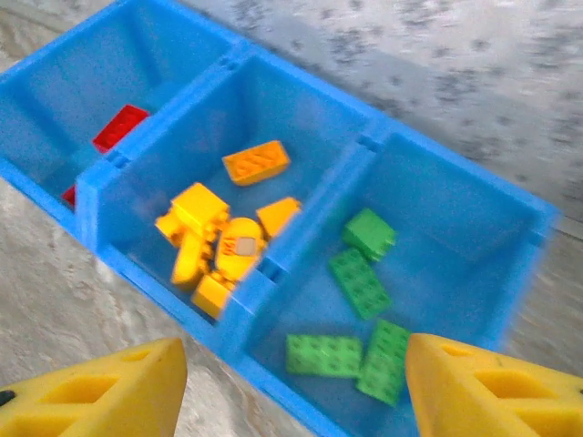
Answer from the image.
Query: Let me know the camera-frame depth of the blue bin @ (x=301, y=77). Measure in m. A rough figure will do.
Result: In this image, the depth of the blue bin @ (x=301, y=77) is roughly 0.33 m.
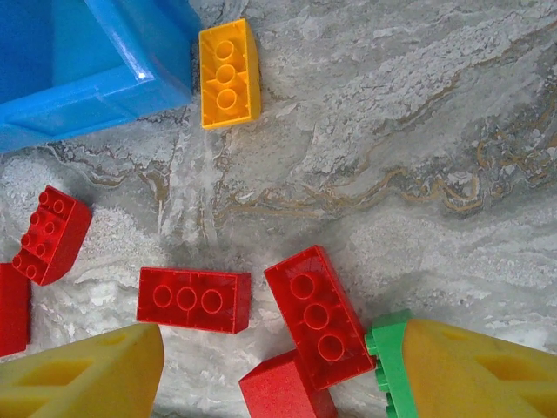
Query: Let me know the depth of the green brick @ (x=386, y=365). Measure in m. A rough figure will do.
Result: In this image, the depth of the green brick @ (x=386, y=365) is roughly 0.15 m.
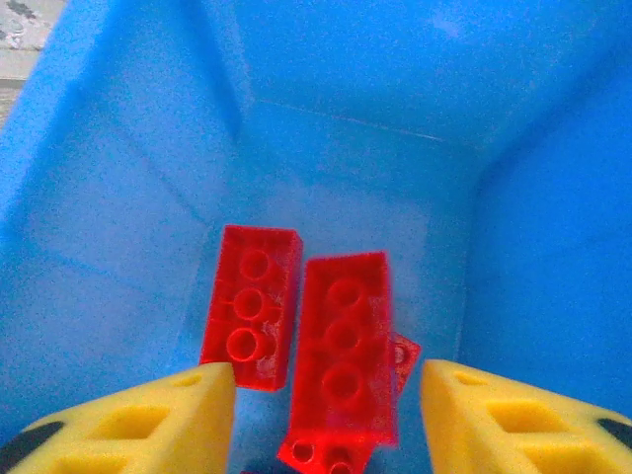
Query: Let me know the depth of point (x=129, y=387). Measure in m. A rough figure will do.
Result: In this image, the depth of point (x=129, y=387) is roughly 0.14 m.
